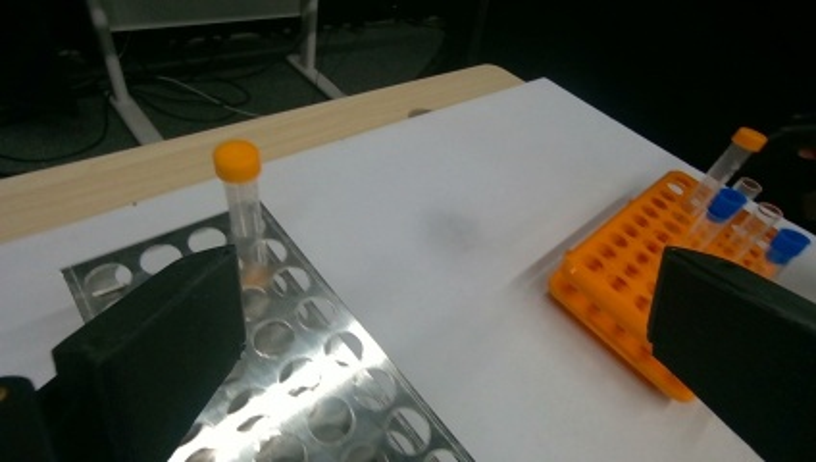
Could you tell me the width of the orange cap near <235, 156>?
2.1 centimeters.
I want to know how far the orange cap near <235, 156> is from the camera.
19.5 centimeters.
